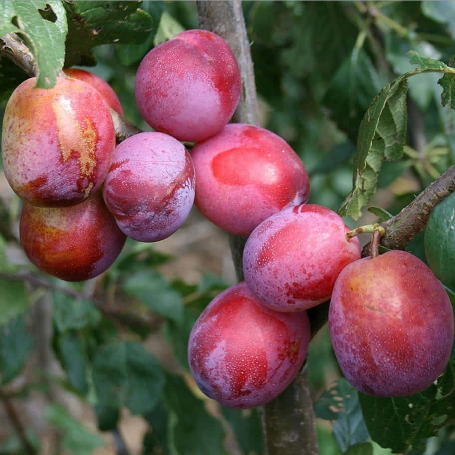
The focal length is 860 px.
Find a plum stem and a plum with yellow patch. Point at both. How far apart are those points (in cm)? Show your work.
Plum stem: at (366, 230), depth ≈ 27.8 cm
Plum with yellow patch: at (246, 348), depth ≈ 29.8 cm
Difference across the image ≈ 5.6 cm
Depth difference = 29.8 − 27.8 = 2.0 cm
Straight-line distance = √(difference across the image² + depth difference²) = √(5.6² + 2.0²) = 5.9 cm
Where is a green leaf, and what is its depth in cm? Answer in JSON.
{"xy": [377, 143], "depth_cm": 32.1}
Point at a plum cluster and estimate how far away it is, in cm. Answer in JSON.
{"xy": [236, 201], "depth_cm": 30.5}
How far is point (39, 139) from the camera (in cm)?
27.2
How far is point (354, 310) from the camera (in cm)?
27.2
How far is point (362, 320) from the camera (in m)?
0.272
